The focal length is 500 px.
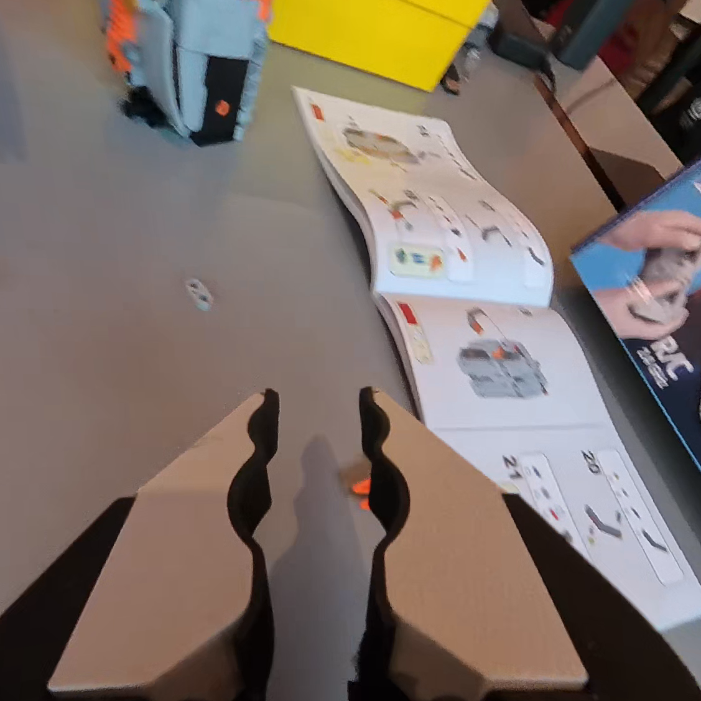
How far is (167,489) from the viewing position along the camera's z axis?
91 millimetres

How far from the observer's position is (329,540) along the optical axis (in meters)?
0.17

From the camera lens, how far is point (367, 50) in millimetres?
413

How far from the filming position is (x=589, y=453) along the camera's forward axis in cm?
25.6

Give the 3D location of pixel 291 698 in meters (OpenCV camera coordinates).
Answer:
(-0.018, 0.108, 0.137)

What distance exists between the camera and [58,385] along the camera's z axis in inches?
6.82

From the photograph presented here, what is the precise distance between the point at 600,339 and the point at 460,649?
1.001ft

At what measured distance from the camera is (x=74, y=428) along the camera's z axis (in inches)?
6.53

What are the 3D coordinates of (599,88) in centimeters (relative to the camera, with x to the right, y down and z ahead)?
(27.9, -28.1, 64.3)

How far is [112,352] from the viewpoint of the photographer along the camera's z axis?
19.0 centimetres

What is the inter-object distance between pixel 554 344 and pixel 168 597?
266 millimetres

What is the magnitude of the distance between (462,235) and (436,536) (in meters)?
0.24

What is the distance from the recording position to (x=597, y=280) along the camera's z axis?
1.025ft

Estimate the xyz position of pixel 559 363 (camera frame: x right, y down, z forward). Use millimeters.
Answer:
(114, 12, 283)

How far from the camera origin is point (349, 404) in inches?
8.62
